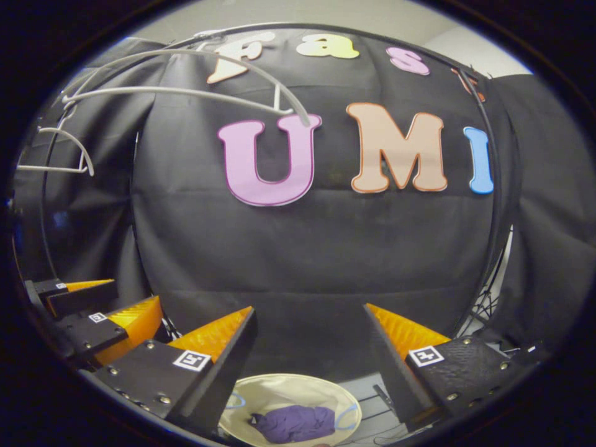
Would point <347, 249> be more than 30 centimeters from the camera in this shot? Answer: yes
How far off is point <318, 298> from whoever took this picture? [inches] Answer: Its depth is about 21.2 inches.
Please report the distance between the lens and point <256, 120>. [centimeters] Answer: Approximately 47.9 centimeters.
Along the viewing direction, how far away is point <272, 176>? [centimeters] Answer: Roughly 50.0 centimeters from the viewpoint.
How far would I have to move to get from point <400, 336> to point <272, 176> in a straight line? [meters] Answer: 0.480 meters or so.
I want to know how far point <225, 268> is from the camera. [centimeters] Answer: The depth is 52.8 centimeters.
